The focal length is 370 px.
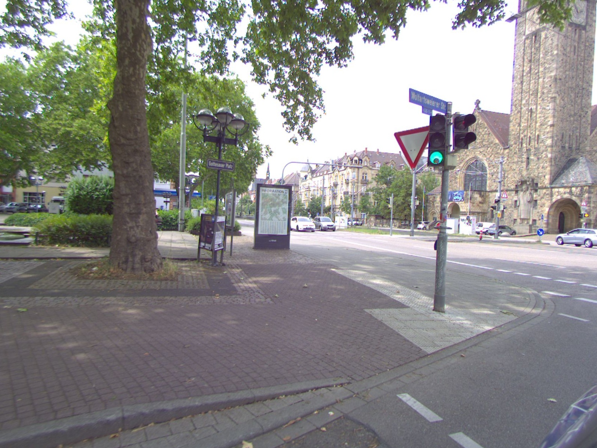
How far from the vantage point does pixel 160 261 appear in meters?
7.97

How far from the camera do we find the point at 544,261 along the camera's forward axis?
49.3 feet

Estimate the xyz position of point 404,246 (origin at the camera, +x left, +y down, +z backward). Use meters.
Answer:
(-5.79, 1.20, -20.71)

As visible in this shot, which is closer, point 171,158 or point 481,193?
point 171,158

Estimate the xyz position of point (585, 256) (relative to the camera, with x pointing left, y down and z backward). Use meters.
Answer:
(-13.17, 1.42, -17.71)

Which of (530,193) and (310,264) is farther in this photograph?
(530,193)

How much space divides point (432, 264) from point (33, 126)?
5120 centimetres

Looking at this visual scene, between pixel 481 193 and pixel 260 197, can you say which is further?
pixel 481 193

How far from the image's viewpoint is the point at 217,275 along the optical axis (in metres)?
8.26

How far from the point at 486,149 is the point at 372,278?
6343 cm

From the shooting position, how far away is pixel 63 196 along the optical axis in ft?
71.6

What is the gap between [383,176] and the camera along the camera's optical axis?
8064cm

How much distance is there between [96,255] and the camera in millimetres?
9417

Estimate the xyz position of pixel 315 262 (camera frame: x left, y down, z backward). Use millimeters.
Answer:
(-479, 1064, -10636)

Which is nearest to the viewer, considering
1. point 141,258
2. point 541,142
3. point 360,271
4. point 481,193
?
point 141,258

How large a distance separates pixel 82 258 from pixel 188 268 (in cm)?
283

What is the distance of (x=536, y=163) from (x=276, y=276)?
191 feet

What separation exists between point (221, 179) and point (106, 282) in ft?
125

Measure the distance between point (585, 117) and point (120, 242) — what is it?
65.0 m

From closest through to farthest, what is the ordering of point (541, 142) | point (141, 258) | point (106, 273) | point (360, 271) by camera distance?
point (106, 273), point (141, 258), point (360, 271), point (541, 142)

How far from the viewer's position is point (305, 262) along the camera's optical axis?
10.5 meters

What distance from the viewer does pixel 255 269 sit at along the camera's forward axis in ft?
30.1

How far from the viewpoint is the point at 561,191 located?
51.0m
